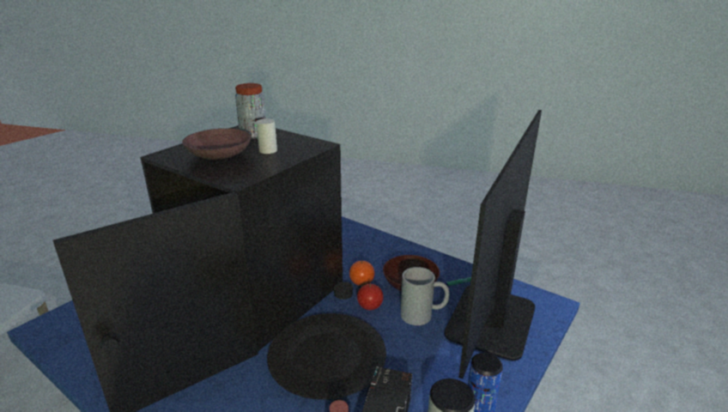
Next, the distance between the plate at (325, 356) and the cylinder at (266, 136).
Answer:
47.6 cm
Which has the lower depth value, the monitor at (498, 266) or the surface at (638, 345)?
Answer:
The monitor at (498, 266)
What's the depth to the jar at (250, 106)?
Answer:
106.9 cm
